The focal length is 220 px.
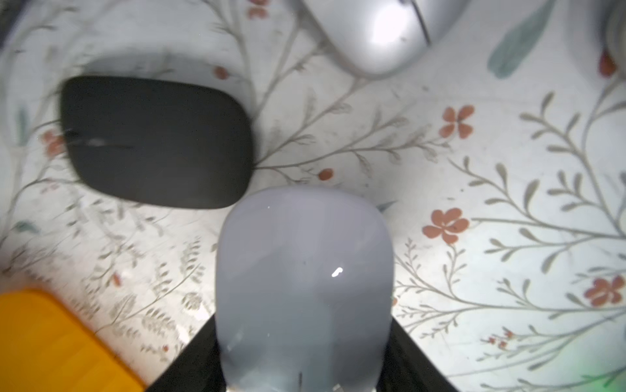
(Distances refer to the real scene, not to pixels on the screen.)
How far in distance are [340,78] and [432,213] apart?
0.077 m

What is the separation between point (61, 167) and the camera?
0.470ft

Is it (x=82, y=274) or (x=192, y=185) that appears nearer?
(x=192, y=185)

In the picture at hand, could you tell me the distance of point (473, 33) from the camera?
90 mm

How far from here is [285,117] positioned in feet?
0.365

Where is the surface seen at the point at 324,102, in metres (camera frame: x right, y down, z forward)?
(0.010, -0.040, 0.106)

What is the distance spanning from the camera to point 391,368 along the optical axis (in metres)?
0.073

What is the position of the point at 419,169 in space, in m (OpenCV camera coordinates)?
(0.056, -0.010, 0.106)

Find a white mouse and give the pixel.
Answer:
(305, 271)

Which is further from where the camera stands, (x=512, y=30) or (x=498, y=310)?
(x=498, y=310)

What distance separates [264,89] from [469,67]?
3.62 inches

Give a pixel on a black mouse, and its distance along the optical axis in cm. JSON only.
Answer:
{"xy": [156, 142], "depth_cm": 10.9}

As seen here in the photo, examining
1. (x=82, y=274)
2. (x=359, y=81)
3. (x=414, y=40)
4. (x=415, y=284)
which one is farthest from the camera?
(x=82, y=274)

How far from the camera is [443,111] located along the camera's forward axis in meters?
0.099

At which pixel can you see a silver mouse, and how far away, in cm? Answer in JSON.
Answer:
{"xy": [372, 30], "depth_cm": 8.2}

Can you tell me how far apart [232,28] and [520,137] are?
0.139 m

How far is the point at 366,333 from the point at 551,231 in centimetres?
10.7

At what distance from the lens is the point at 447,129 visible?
0.329 ft

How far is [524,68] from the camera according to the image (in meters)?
0.090

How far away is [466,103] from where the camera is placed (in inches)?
3.79
